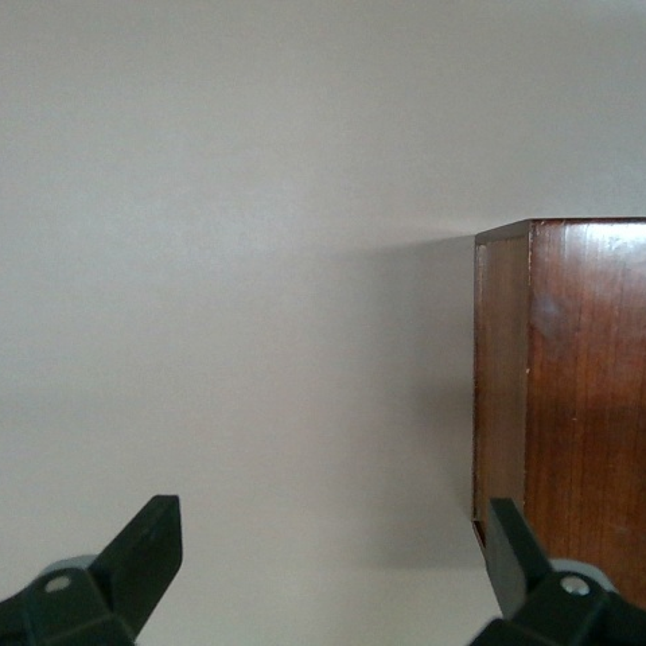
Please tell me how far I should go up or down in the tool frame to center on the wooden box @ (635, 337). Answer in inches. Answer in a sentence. The up/down move of the end effector in its own frame that lines it up with the wooden box @ (635, 337) is 1.4 in up.
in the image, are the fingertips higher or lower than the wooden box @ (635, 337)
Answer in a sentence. In the image, the fingertips appear lower than the wooden box @ (635, 337).
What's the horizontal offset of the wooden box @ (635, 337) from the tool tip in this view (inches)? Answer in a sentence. The lateral shift required before the jaws line up with the wooden box @ (635, 337) is 8.4 in right.
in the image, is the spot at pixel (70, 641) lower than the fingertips Yes.
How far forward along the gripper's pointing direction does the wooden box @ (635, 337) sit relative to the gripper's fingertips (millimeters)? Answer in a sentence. Along the tool axis, the wooden box @ (635, 337) sits beyond the tool tip by 232 mm.
